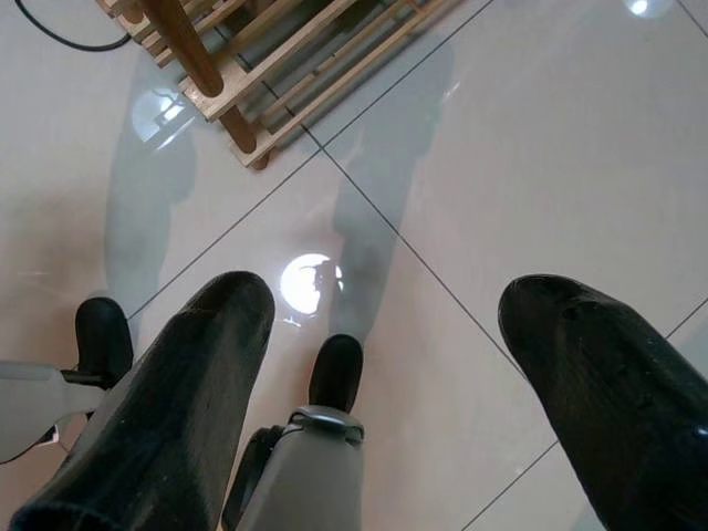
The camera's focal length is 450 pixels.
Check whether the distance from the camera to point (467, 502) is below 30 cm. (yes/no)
No.
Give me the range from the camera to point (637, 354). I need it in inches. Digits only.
2.5
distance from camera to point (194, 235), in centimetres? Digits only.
67.7
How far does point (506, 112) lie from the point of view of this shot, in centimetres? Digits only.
67.5
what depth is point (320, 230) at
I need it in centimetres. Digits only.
68.9
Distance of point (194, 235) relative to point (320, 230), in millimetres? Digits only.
193
